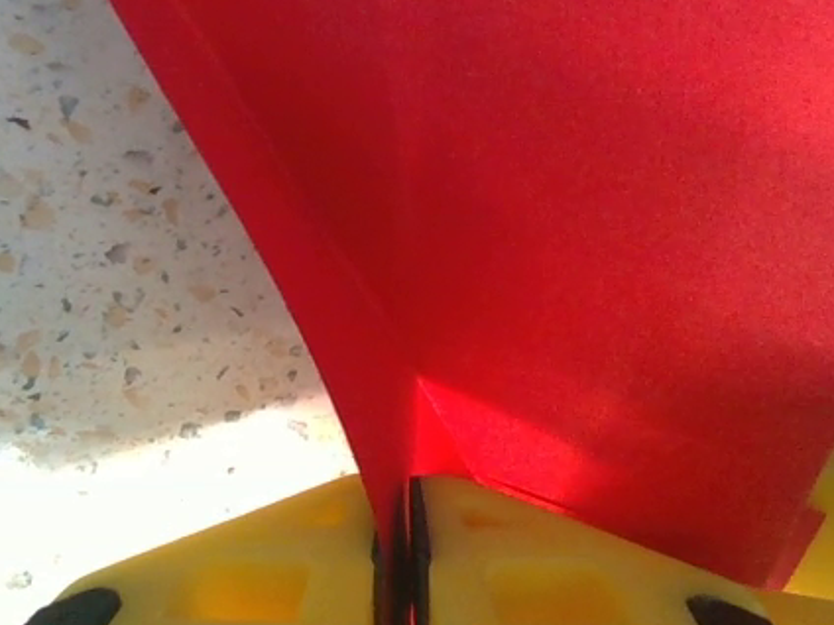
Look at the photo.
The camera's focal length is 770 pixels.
the red paper located at (591,113) up/down from approach axis (gripper frame):
Up: 4.6 cm
end effector lateral offset to the red paper located at (591,113):
Right: 2.0 cm
forward distance from the fingertips along the gripper's axis to the red paper located at (591,113):
1.4 cm
